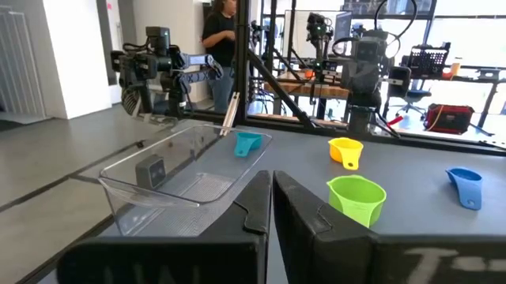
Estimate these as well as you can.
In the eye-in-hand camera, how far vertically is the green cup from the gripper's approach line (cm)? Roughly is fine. 17 cm down
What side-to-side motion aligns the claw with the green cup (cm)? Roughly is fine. 17 cm right
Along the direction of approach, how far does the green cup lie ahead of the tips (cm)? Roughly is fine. 28 cm
